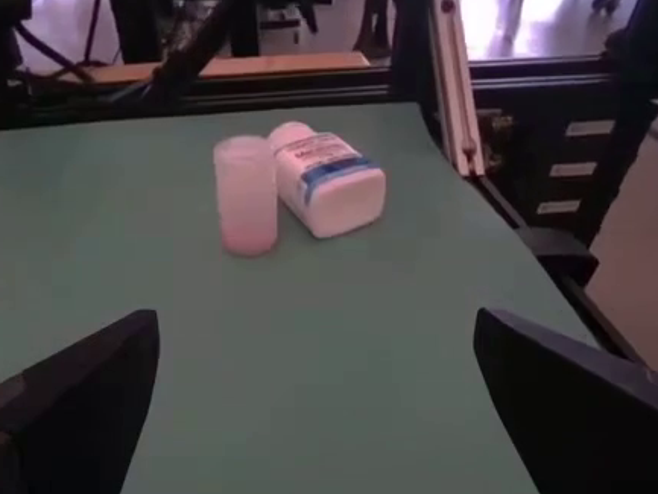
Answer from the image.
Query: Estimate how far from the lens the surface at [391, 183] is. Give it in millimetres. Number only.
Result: 351
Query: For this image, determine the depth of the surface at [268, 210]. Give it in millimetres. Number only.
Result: 273
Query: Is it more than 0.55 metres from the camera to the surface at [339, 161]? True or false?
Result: false
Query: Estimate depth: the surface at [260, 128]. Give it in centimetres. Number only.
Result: 41.1
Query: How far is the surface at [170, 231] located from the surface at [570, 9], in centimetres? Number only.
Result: 353.3
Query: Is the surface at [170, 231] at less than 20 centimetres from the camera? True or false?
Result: false
